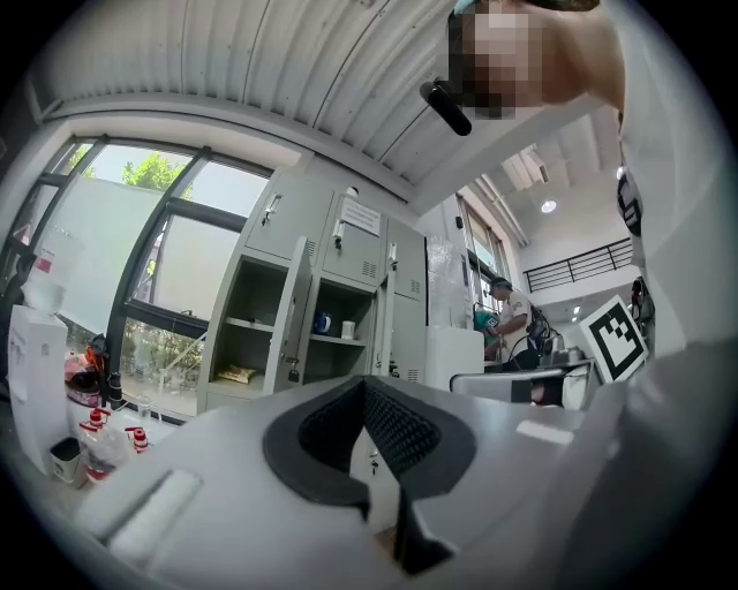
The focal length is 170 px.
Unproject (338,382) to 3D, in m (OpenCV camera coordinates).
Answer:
(-0.017, 0.055, 0.098)

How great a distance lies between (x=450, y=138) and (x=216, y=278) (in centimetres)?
237.0

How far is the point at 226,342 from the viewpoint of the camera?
52.4 cm

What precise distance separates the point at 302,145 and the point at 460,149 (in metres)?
1.488

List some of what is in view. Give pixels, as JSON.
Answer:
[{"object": "door", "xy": [295, 314]}]

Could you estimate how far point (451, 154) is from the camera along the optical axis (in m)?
1.390

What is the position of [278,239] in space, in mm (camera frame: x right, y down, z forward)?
(-323, -196, 583)

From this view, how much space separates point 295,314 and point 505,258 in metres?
7.205

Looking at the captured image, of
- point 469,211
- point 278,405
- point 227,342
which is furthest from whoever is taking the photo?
point 469,211

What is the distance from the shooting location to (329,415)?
7.3 centimetres

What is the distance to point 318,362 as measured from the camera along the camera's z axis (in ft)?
3.024

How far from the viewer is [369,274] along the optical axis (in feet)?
2.502

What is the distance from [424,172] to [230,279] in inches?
80.68

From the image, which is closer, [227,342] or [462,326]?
[227,342]

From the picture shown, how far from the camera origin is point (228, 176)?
1.187 meters

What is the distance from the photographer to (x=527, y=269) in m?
5.022

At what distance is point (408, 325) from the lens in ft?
2.683

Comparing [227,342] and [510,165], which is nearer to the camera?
[227,342]
